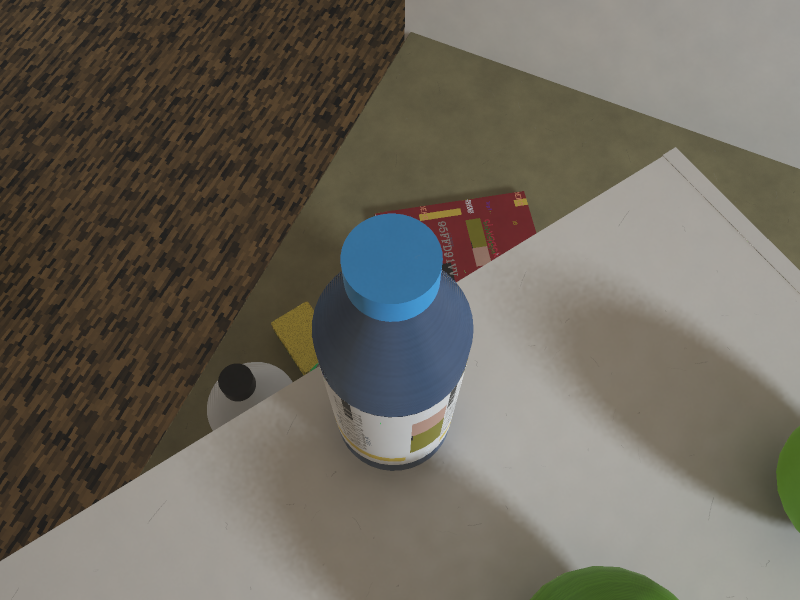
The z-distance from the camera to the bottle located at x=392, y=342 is 223 millimetres.
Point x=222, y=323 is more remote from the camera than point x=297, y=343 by 782 millimetres.
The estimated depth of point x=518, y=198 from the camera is 1034 millimetres.
